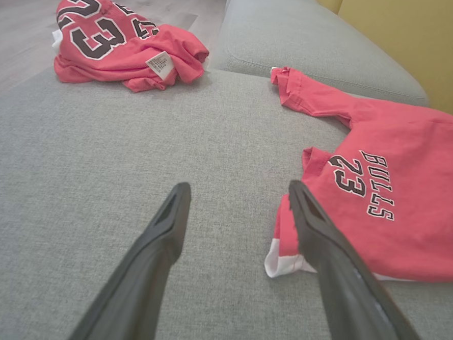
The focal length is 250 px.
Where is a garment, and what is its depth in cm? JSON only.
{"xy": [114, 40], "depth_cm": 32.5}
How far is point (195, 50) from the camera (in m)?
0.312
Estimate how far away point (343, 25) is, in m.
0.954
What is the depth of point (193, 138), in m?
0.238
